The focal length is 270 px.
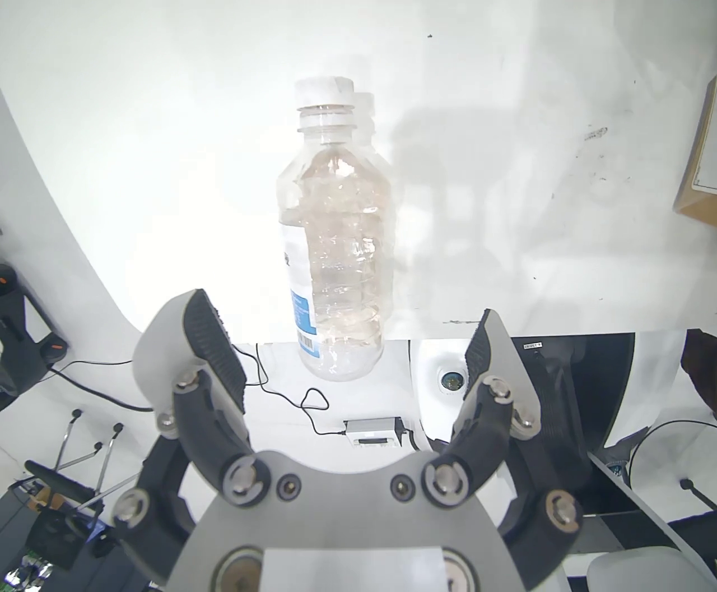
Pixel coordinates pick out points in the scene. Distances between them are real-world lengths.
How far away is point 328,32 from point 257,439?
66.33 inches

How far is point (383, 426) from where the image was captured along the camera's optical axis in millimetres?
1176

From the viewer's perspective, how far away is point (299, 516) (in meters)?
0.053

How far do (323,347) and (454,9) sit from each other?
20.6 cm

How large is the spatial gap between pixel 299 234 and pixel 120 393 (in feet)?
6.633

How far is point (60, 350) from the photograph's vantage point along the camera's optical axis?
1.371 m

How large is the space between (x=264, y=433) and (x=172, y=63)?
156.5cm

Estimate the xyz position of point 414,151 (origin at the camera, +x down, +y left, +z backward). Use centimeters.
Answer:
(-9.3, -4.2, -16.7)

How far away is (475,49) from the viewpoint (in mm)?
136

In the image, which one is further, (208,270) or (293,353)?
(293,353)

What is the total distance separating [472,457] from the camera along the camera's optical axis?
0.221 feet

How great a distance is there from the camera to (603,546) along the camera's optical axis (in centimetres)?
45.5

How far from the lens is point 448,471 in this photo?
0.060 metres

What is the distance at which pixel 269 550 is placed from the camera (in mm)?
47

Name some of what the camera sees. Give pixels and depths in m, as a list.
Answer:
- white cap (325, 92): 0.143 m
- bottle (336, 241): 0.162 m
- blue-printed white label (298, 305): 0.169 m

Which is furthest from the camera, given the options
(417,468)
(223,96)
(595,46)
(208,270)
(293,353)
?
(293,353)

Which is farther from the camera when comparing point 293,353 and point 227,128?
point 293,353

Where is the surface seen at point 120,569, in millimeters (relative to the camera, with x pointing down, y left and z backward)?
(3636, 3058, -3119)
